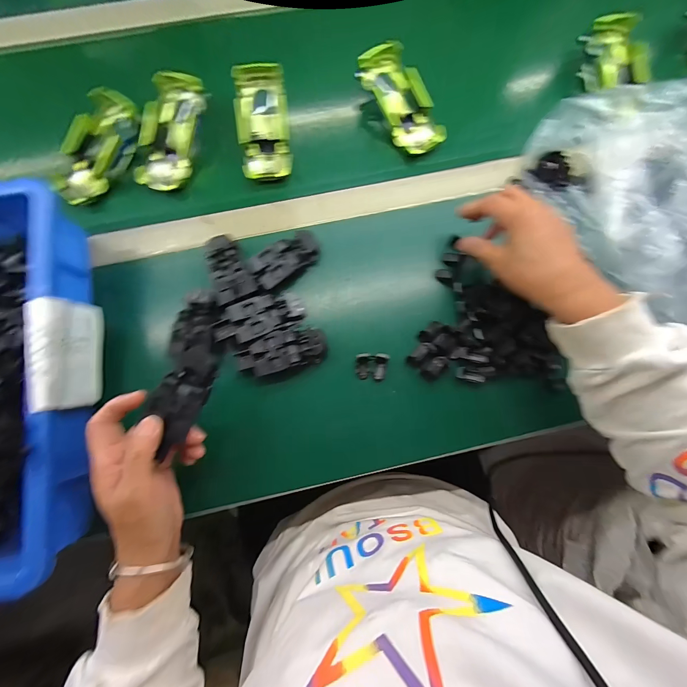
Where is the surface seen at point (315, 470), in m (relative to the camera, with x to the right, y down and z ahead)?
(-0.034, 0.153, 0.371)

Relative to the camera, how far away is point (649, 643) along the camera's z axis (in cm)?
16.6

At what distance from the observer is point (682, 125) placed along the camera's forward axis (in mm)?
340

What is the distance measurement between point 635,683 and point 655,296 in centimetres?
31.8

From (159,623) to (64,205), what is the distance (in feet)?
1.496

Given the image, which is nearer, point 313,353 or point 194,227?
point 313,353

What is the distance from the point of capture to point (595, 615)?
18.5cm

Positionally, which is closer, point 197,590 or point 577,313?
point 577,313

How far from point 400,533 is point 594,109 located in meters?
0.536

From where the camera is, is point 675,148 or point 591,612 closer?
point 591,612

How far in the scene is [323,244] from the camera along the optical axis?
0.384 metres

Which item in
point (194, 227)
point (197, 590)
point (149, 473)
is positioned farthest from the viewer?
point (197, 590)

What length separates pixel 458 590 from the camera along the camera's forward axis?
0.719 ft

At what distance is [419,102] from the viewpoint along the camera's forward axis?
15.76 inches

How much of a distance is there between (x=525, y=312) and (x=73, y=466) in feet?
1.553

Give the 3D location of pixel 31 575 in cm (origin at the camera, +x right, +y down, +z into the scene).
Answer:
(-24.3, 18.1, 23.9)

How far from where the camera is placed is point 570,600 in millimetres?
197

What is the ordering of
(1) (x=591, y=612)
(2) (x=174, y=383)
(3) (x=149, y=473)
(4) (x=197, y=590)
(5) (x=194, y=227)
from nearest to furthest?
(1) (x=591, y=612)
(3) (x=149, y=473)
(2) (x=174, y=383)
(5) (x=194, y=227)
(4) (x=197, y=590)

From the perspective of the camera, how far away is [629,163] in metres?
0.355

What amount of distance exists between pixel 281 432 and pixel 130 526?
16.0cm

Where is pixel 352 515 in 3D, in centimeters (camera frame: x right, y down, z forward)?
(1.0, 20.6, 36.7)

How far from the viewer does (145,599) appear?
0.243m

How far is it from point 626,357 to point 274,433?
338 millimetres
